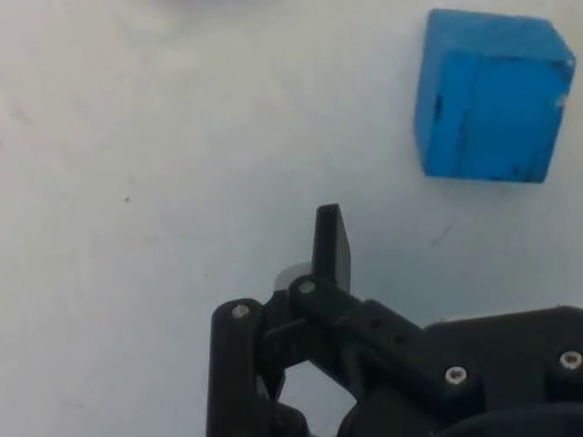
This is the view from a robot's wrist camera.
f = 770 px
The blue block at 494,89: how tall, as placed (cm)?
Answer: 5.0
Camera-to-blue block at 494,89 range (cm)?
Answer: 28.0
